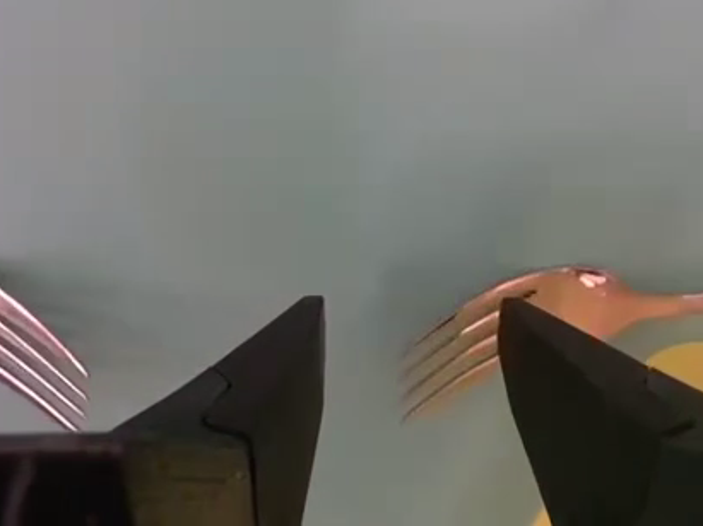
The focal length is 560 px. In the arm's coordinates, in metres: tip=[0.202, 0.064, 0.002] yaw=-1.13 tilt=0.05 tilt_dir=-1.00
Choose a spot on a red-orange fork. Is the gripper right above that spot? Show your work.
Red-orange fork: pixel (585, 303)
Going straight down, the gripper lands at: (408, 295)
Gap right in the picture ≈ 0.039 m
Gap up in the picture ≈ -0.003 m
Picture right, in the arm's axes = (cos(yaw), sin(yaw)) = (cos(-1.13), sin(-1.13)) = (0.427, -0.904)
Picture up, in the arm's axes = (-sin(yaw), cos(yaw)) = (0.904, 0.427)
Move = gap right × picture right + gap up × picture up = 0.039 × (0.427, -0.904) + (-0.003) × (0.904, 0.427) = (0.014, -0.037) m
Target = tip + move = (0.202, 0.064) + (0.014, -0.037) = (0.216, 0.027) m
Length of the move = √(0.014² + (-0.037)²) = 0.040 m
Lined up (within 0.02 m)? 0.040 ≥ 0.02, so no
